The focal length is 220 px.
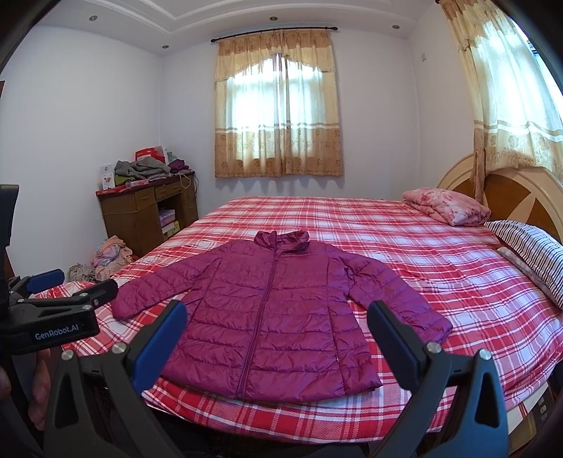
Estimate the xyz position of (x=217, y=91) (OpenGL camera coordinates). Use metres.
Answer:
(-0.679, 1.781, -2.054)

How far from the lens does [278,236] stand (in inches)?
32.01

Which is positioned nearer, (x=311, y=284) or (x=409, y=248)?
(x=311, y=284)

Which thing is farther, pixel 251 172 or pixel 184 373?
pixel 251 172

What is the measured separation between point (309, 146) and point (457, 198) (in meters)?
1.622

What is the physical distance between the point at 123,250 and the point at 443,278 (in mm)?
2223

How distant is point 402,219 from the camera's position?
3.379ft

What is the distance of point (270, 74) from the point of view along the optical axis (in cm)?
191.9

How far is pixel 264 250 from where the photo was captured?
71.4cm

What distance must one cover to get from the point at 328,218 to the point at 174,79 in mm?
2826

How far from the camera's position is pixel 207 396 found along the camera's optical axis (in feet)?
0.901

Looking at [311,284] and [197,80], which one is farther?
[197,80]

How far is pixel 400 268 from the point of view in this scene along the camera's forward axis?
0.584m

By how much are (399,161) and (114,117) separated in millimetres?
3248

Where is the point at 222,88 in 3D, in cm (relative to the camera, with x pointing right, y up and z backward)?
(-62.1, 179.8, -204.2)

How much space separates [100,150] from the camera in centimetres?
149.1

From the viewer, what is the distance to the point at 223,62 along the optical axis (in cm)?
190.4

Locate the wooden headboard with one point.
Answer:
[510,190]
